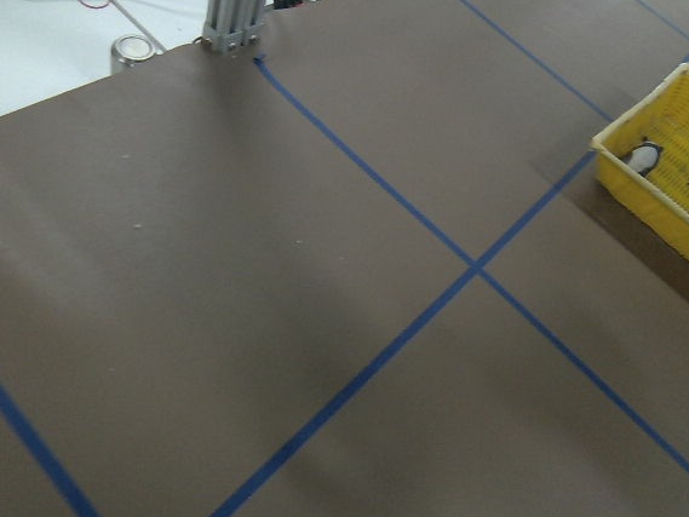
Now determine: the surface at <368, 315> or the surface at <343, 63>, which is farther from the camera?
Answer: My answer is the surface at <343, 63>.
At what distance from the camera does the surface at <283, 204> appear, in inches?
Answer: 21.8 in.
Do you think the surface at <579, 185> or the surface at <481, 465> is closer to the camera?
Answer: Pretty sure it's the surface at <481, 465>.
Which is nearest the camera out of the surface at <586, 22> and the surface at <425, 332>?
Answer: The surface at <425, 332> is closest.
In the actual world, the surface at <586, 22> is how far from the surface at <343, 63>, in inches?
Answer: Estimated: 19.9 in.
